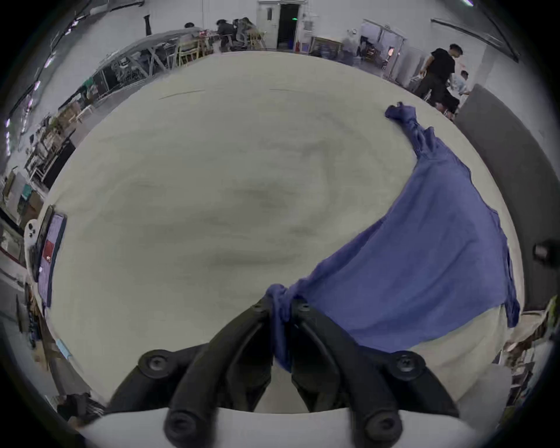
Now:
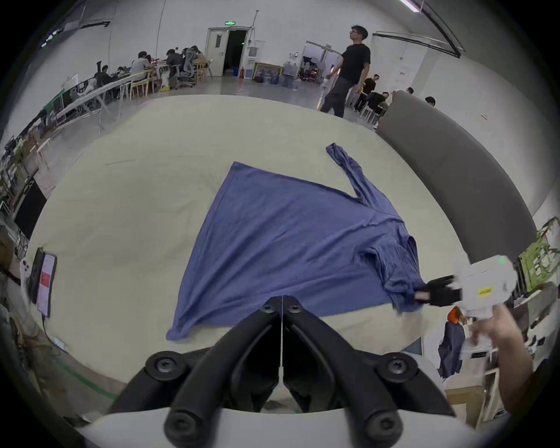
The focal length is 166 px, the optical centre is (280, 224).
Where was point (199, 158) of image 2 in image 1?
[307, 95]
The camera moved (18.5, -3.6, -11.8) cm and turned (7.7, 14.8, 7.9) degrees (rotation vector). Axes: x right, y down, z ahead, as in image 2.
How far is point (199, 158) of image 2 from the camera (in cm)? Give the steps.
Same point in image 1: (307, 95)
Lens distortion: too large to triangulate
Estimated depth: about 42.6 cm
